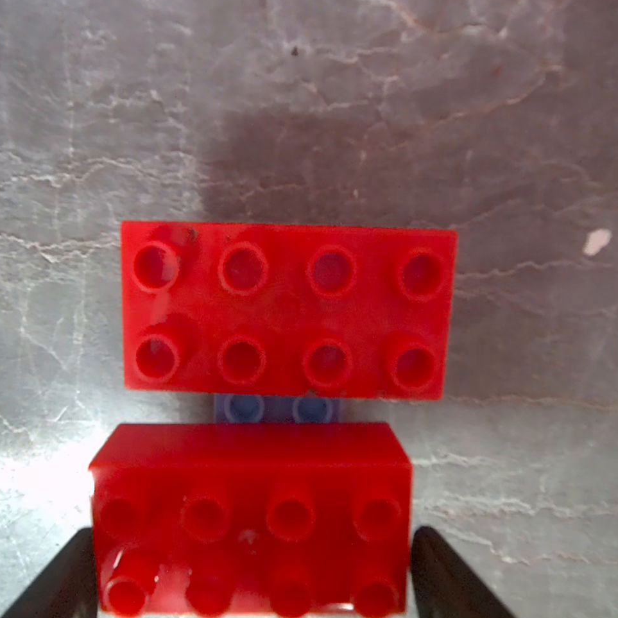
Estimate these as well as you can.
- the free red brick near (288, 310) - width: 0.030m
- the flanked red brick near (249, 468) depth: 0.087m
- max dimension of the free red brick near (288, 310): 0.062m
